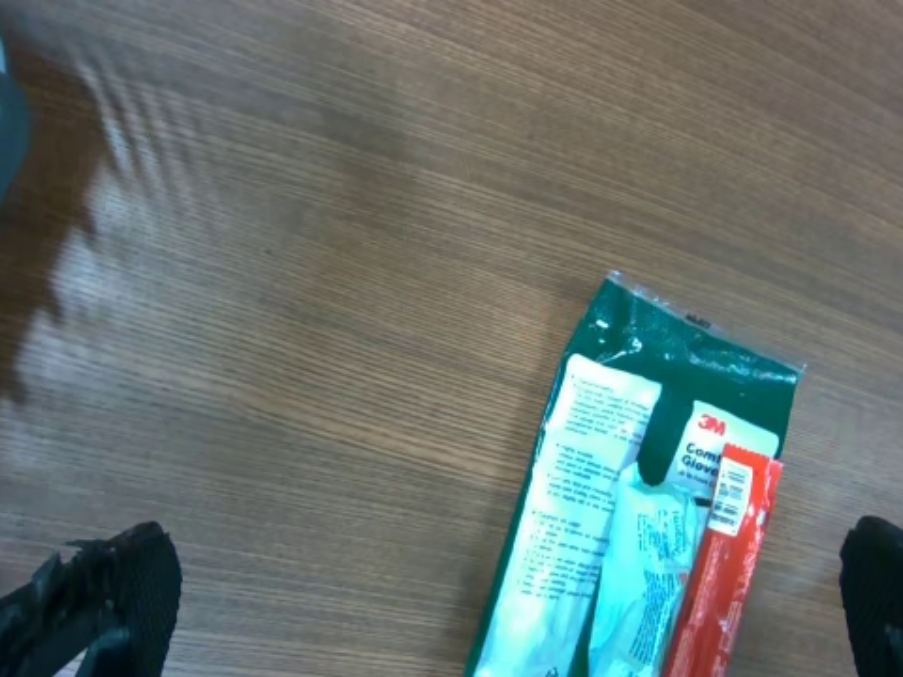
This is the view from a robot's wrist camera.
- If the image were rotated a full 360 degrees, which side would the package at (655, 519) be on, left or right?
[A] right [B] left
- A
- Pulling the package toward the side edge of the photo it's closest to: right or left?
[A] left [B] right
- B
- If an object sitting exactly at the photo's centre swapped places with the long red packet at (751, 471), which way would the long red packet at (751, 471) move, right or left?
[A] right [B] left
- B
